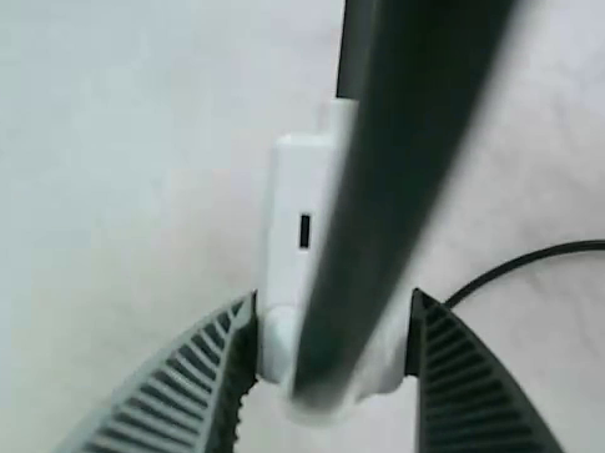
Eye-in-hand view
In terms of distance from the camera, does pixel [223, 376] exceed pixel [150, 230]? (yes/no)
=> no
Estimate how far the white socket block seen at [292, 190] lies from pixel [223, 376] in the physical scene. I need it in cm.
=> 3.9
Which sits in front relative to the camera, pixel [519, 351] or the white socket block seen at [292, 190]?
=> white socket block seen at [292, 190]
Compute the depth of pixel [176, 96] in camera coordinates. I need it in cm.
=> 29.1
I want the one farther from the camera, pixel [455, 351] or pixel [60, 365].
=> pixel [60, 365]
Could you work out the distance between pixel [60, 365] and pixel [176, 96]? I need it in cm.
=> 14.5
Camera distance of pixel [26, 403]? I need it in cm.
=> 28.3
